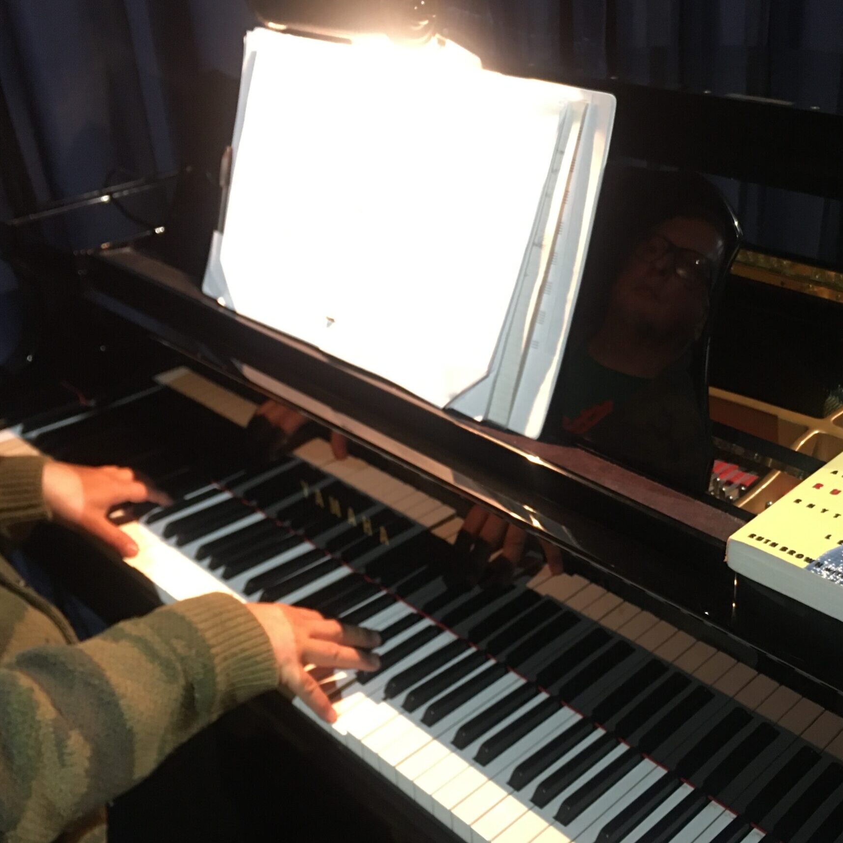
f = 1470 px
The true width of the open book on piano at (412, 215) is 30.1 centimeters.
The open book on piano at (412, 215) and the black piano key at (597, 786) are 43.8 centimeters apart.
